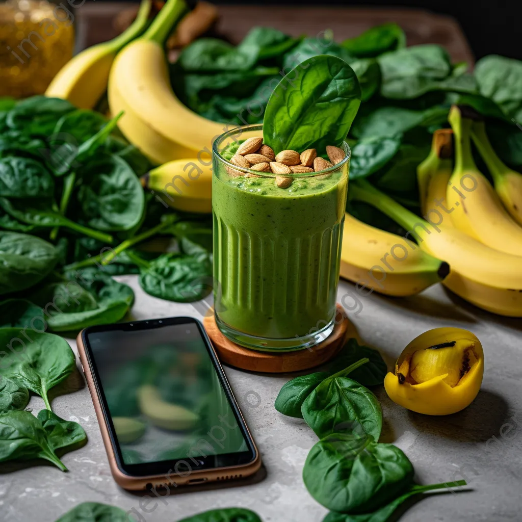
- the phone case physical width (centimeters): 8.6
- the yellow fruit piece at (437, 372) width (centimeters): 6.1
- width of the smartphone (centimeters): 8.0
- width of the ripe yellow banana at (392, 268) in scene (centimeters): 4.0
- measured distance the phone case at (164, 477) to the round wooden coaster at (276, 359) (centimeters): 12.0
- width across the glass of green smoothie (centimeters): 7.6
